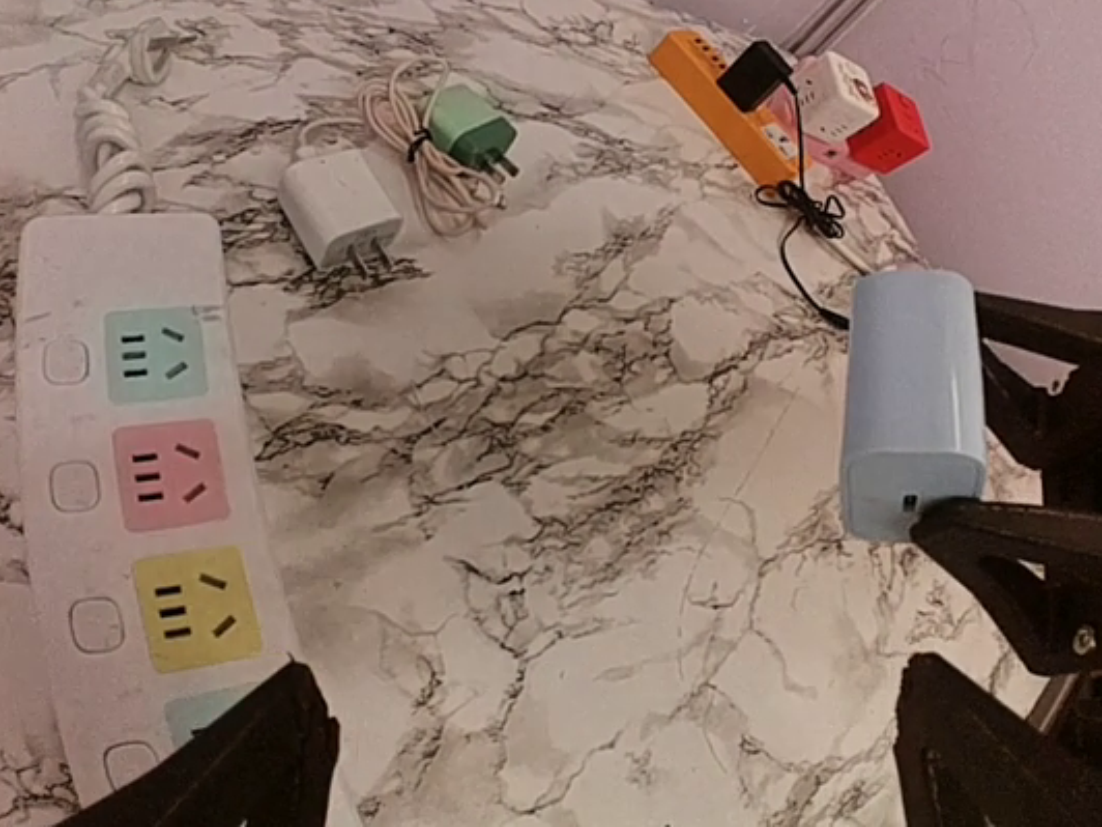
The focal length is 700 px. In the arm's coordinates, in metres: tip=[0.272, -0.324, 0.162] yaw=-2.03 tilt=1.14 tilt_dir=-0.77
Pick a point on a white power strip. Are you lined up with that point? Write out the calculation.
White power strip: at (162, 608)
Spot straight below the gripper: (359, 735)
Offset right in the picture: about -0.070 m
Offset up in the picture: about 0.024 m
Picture right, in the arm's axes = (cos(yaw), sin(yaw)) = (cos(-2.03), sin(-2.03)) = (-0.443, -0.896)
Picture up, in the arm's axes = (-sin(yaw), cos(yaw)) = (0.896, -0.443)
Move = offset right * picture right + offset up * picture up = -0.070 * (-0.443, -0.896) + 0.024 * (0.896, -0.443) = (0.053, 0.052) m
Target = tip + move = (0.272, -0.324) + (0.053, 0.052) = (0.325, -0.272) m
Distance to move = sqrt(0.053^2 + 0.052^2) = 0.074 m
Lined up (within 0.02 m)? 0.074 >= 0.02, so no
